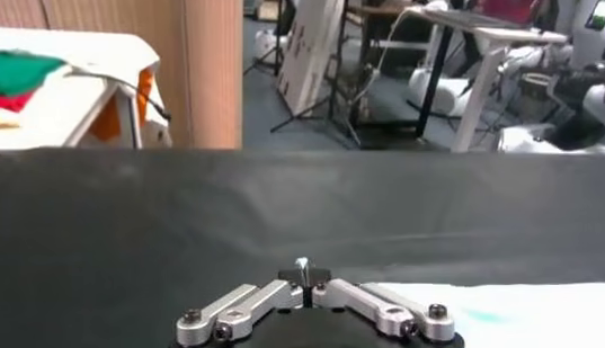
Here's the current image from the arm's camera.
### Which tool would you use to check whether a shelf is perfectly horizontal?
A spirit level

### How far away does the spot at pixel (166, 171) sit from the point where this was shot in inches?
14.9 inches

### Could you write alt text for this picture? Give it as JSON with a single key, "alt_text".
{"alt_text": "A silver robot gripper in front of a dark surface, with tables and equipment in a cluttered room behind it."}

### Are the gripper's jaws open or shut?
Shut

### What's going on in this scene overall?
A silver metal gripper reaches in over a dark, smooth surface, with some white material lying at the lower right. Behind it is a busy room with a white-covered table on the left, wood-toned panels, and desks, stands and equipment spread over a grey floor.

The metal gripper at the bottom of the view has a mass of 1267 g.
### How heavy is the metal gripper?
The metal gripper has a mass of 1267 g.

